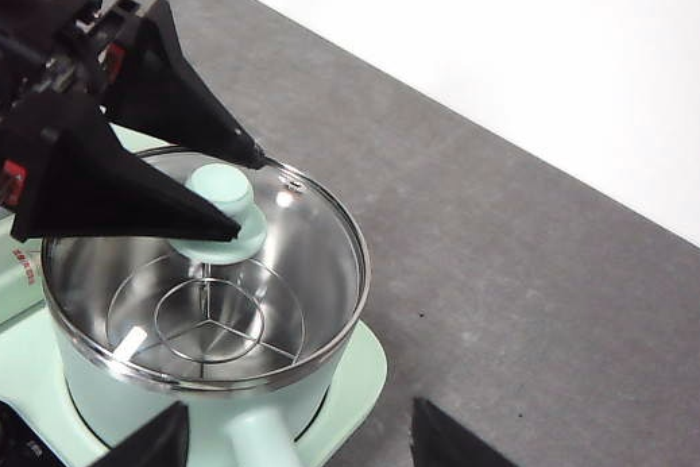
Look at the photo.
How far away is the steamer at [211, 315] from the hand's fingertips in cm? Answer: The steamer at [211, 315] is 22.4 cm away.
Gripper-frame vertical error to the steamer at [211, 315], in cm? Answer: Move 7.3 cm down.
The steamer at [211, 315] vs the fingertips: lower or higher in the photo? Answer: In the photo, the steamer at [211, 315] appears higher than the fingertips.
